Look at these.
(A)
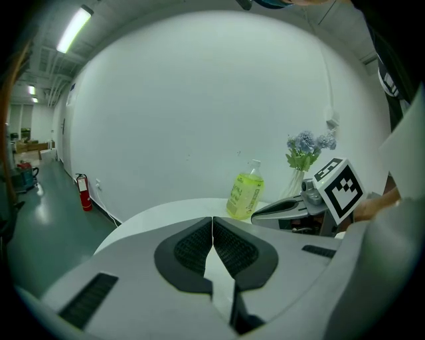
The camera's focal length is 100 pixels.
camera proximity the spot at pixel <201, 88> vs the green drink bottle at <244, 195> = green drink bottle at <244, 195>
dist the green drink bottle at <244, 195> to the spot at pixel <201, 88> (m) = 0.540
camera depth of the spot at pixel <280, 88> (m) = 0.384
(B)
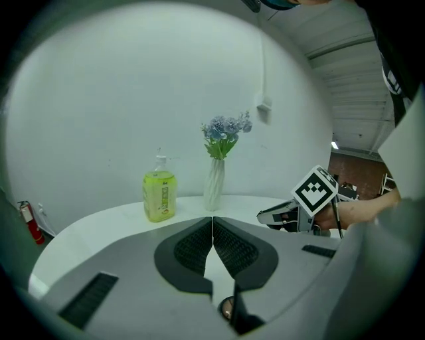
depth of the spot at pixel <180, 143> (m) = 0.446
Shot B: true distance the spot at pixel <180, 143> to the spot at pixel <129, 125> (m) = 0.251
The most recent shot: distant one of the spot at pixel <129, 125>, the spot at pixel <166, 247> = spot at pixel <129, 125>
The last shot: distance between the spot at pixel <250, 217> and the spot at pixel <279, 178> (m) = 0.502
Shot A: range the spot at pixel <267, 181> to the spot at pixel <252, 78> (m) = 0.546
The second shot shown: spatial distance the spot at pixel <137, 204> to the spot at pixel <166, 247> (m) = 0.408
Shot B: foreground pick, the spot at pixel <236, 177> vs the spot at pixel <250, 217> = spot at pixel <250, 217>
